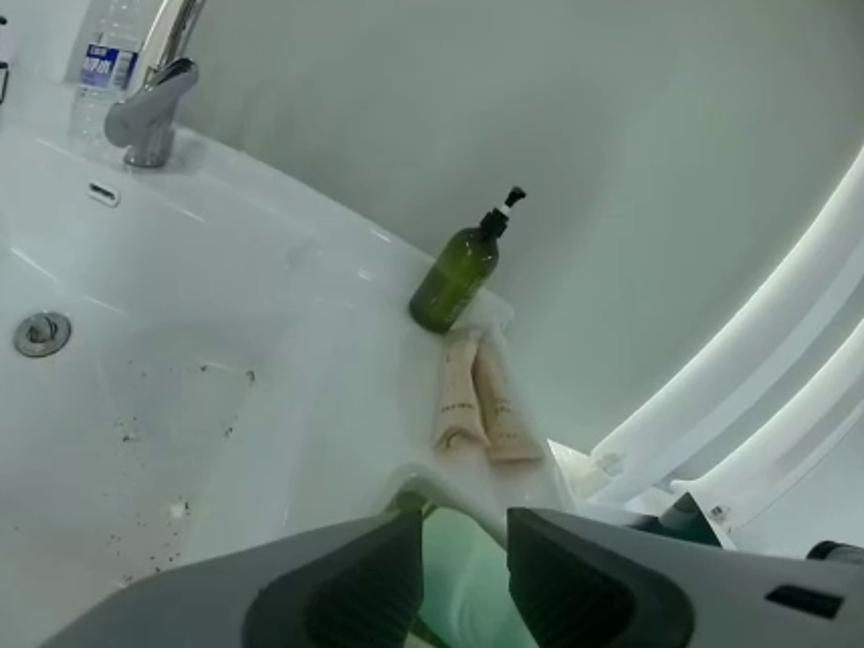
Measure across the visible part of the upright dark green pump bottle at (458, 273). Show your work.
True size ~ 18.1 cm
Edge pixels: (422, 323), (520, 188)
Size in the image = sqrt((520 - 422)**2 + (323 - 188)**2) = 167 px
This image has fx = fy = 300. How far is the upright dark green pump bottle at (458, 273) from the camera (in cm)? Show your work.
Distance = focal length * true size / size in the image = 300 * 18.1 / 167 = 32.5 cm
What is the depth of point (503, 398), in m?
0.29
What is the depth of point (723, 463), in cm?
131.6
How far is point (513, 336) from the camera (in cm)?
72.0
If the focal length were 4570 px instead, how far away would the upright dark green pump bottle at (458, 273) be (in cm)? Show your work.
Distance = focal length * true size / size in the image = 4570 * 18.1 / 167 = 495.3 cm
